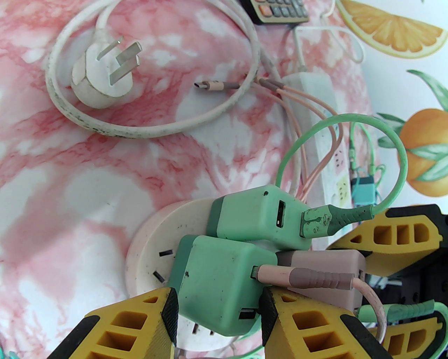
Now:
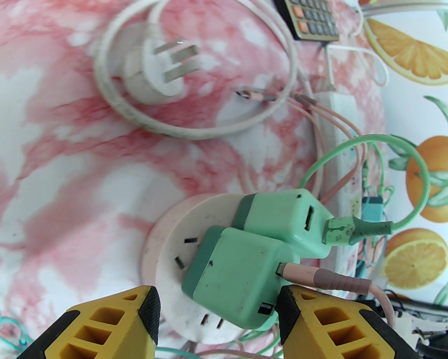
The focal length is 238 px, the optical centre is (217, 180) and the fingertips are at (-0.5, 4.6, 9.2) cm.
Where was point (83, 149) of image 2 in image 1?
[44, 160]
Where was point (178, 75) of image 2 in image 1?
[122, 75]
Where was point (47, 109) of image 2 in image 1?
[9, 127]
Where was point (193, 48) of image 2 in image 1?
[137, 46]
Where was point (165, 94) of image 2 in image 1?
[111, 95]
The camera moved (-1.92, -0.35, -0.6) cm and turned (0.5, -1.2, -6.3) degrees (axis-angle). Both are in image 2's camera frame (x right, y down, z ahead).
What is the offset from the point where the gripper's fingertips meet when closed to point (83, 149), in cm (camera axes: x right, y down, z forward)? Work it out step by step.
Match in image 1: (44, 160)
Lens distortion: too large to triangulate
Depth by eye ≈ 11.0 cm
Right of the camera ≈ -7.1 cm
Down from the camera ≈ -1.7 cm
Offset = (right, down, depth) - fingertips = (-7.1, -1.7, 11.0) - (-0.5, 4.6, 9.2) = (-6.6, -6.3, 1.8) cm
Between the fingers? no
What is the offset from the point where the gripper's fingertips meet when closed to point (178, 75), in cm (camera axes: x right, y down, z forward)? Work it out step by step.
Match in image 1: (122, 75)
Lens distortion: too large to triangulate
Depth by eye ≈ 10.8 cm
Right of the camera ≈ -1.9 cm
Down from the camera ≈ -5.2 cm
Offset = (right, down, depth) - fingertips = (-1.9, -5.2, 10.8) - (-0.5, 4.6, 9.2) = (-1.4, -9.8, 1.6) cm
Between the fingers? no
